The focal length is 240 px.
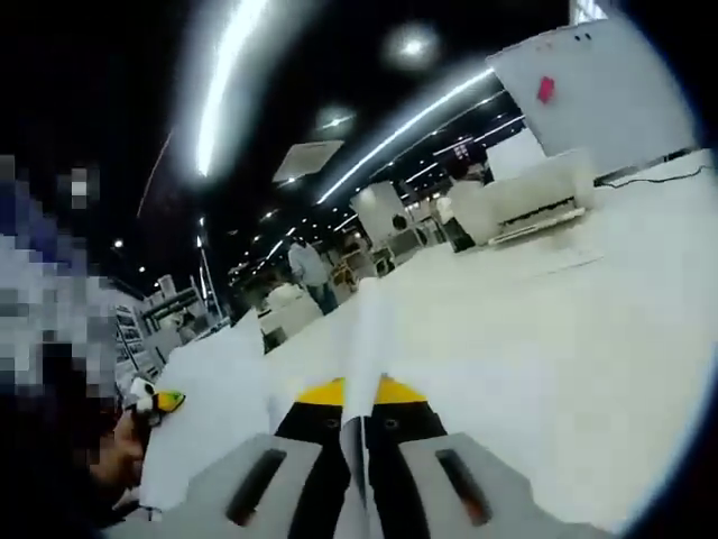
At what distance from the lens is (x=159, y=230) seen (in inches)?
29.31

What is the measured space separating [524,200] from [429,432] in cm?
60.8

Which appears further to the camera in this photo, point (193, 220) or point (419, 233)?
point (419, 233)

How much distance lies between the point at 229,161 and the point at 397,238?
7.729ft

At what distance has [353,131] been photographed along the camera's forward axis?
3174mm

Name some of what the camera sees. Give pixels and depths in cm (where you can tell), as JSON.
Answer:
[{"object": "printer", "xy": [523, 202], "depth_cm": 47.4}, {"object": "white desk", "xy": [583, 327]}, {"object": "papers", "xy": [365, 337]}]

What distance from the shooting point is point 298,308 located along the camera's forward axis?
1.999m

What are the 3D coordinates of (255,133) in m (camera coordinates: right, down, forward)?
(-1.224, -1.642, 2.226)

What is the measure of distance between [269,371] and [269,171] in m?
3.395

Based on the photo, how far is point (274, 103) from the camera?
195.0 cm

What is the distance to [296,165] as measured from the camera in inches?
121.42

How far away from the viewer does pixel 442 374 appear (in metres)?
0.203

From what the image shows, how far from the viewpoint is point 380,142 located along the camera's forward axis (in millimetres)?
3752

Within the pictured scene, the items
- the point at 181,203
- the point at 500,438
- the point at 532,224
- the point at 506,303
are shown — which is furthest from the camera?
the point at 181,203

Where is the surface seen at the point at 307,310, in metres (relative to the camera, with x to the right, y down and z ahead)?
(-0.458, 0.328, 2.044)

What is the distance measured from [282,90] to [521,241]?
2557 mm

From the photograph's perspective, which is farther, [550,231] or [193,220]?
[193,220]

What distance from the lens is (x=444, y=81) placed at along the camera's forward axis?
2.516 m
